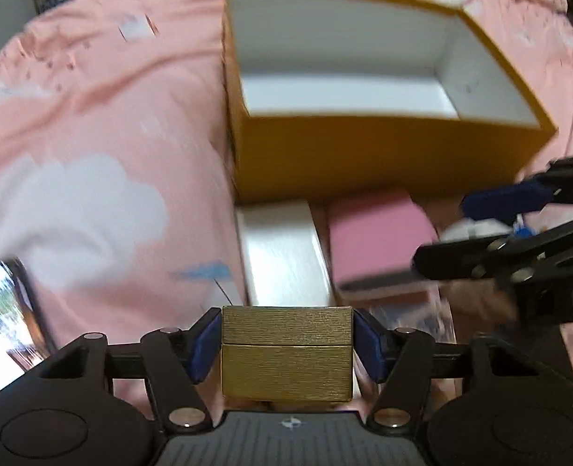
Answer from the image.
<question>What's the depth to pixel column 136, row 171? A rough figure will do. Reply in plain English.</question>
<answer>Close to 23 cm.</answer>
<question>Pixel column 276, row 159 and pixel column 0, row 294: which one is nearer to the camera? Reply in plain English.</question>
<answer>The nearer one is pixel column 0, row 294.</answer>
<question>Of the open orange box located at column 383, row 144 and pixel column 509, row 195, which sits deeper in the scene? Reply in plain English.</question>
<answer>The open orange box located at column 383, row 144 is deeper.</answer>
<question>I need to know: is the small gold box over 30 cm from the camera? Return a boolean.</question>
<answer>False</answer>
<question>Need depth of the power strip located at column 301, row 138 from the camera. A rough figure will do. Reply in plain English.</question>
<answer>This photo doesn't show any power strip.</answer>
